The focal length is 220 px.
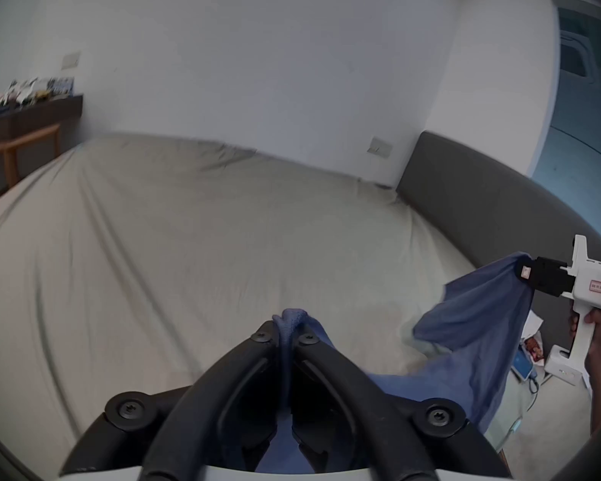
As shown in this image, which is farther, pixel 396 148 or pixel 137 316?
pixel 396 148

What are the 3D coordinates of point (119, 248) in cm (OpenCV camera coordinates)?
(-37.3, 2.4, 34.7)

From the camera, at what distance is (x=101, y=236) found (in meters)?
0.346

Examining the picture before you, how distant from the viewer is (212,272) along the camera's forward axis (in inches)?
15.90

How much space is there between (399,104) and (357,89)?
321 millimetres

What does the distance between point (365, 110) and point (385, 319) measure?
1220 mm

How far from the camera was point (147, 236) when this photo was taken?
1.330ft

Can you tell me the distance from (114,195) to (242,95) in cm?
87.1

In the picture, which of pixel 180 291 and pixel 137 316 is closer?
pixel 137 316

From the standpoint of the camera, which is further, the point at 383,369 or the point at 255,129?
the point at 255,129

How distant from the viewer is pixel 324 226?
707 millimetres

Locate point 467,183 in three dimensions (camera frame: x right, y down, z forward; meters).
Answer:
(0.888, -0.286, 0.907)

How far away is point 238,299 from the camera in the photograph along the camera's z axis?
37.4cm

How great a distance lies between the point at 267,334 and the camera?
0.301 ft

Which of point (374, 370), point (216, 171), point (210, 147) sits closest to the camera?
point (374, 370)

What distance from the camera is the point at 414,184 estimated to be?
4.275 feet

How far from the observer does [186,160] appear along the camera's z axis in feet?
2.612

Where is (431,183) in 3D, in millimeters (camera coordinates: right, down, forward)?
(813, -339, 1154)

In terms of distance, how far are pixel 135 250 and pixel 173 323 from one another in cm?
19.5

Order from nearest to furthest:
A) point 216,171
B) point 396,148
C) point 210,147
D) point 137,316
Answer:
1. point 137,316
2. point 216,171
3. point 210,147
4. point 396,148

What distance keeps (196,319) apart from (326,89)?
4.166 feet

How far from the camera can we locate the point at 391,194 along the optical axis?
1375 millimetres

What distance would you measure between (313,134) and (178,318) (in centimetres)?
120.2
